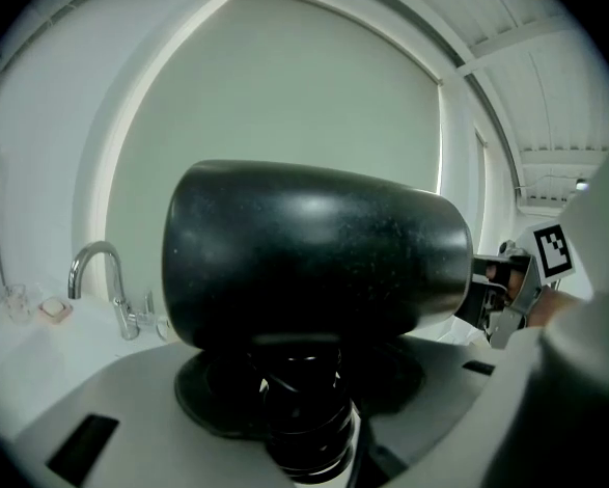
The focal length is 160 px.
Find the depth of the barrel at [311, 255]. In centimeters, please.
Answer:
Seen from the camera, the barrel at [311, 255] lies at a depth of 5.9 centimeters.
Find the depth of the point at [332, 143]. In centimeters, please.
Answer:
Seen from the camera, the point at [332, 143] lies at a depth of 55.4 centimeters.
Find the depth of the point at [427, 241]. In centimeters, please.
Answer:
Seen from the camera, the point at [427, 241] lies at a depth of 6.6 centimeters.
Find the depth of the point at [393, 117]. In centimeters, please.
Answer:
Seen from the camera, the point at [393, 117] lies at a depth of 62.9 centimeters.
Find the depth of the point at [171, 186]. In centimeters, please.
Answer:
Seen from the camera, the point at [171, 186] lies at a depth of 40.3 centimeters.
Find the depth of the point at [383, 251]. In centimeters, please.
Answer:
Seen from the camera, the point at [383, 251] lies at a depth of 6.2 centimeters.
